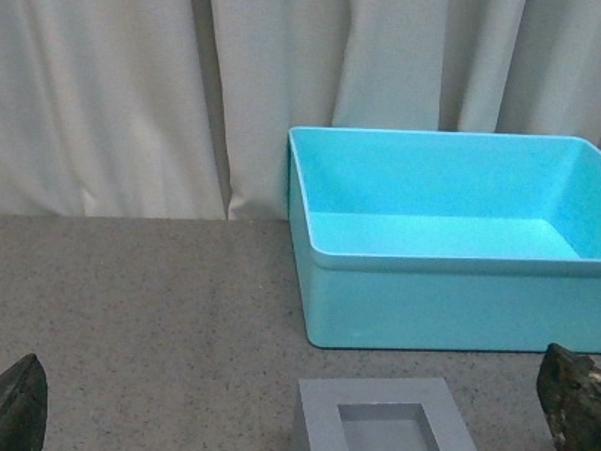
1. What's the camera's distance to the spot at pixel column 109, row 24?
54.7 cm
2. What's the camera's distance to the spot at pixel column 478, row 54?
61.4 cm
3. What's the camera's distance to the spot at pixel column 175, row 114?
58.7 cm
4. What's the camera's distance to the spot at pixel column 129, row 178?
62.6 cm
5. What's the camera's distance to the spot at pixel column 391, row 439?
33.4 cm
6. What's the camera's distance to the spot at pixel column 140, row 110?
59.4 cm
